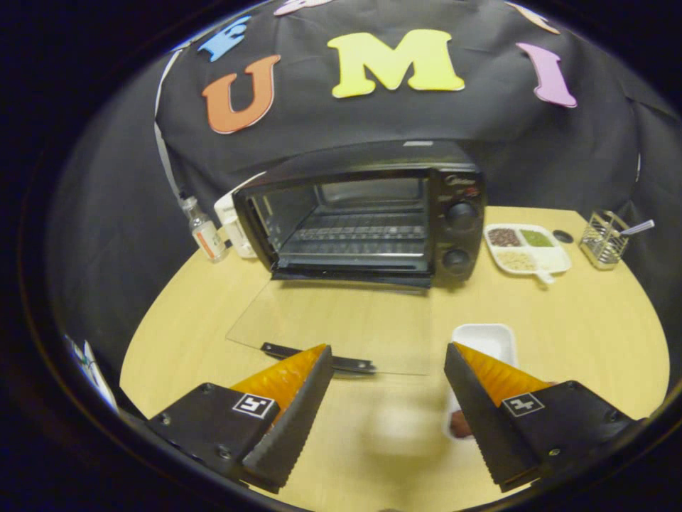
- Compute the depth of the black toaster oven located at (384, 217) in camera coordinates.
(a) 46.0 cm
(b) 72.6 cm
- (a)
- what is distance of the white rectangular foam tray located at (487, 340) to the camera
(a) 20.4 cm
(b) 12.3 cm
- (a)
- Compute the depth of the point at (454, 281) in camera coordinates.
(a) 32.8 cm
(b) 18.3 cm
- (a)
- Between the point at (506, 320) and the point at (241, 121), which is further from where the shot was taken?
(a) the point at (506, 320)
(b) the point at (241, 121)
- (b)
- How far away from the viewer does the point at (404, 169) sit?
(a) 14.4 cm
(b) 22.4 cm
- (b)
- Is the gap between the camera and the point at (553, 257) smaller than 20 cm?
(a) Yes
(b) No
- (b)
- Can you tell me which is farther away, the point at (541, 158) or the point at (452, 220)?
(a) the point at (541, 158)
(b) the point at (452, 220)
- (a)
- What's the spatial distance between the point at (241, 121) and the white rectangular foam tray located at (487, 340)?
(a) 182.9 cm
(b) 88.2 cm
- (b)
